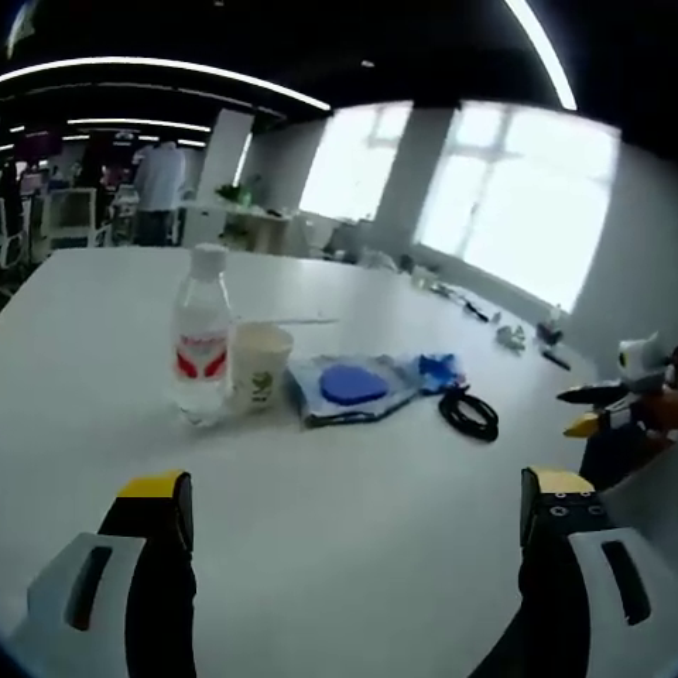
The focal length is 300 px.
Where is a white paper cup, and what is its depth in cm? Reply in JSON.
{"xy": [269, 366], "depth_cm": 30.0}
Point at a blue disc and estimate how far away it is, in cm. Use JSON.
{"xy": [348, 384], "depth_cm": 41.3}
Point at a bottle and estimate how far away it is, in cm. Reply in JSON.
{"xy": [202, 318], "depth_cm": 22.3}
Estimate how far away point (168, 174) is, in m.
1.853
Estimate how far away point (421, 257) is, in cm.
285.5
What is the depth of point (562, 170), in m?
1.697
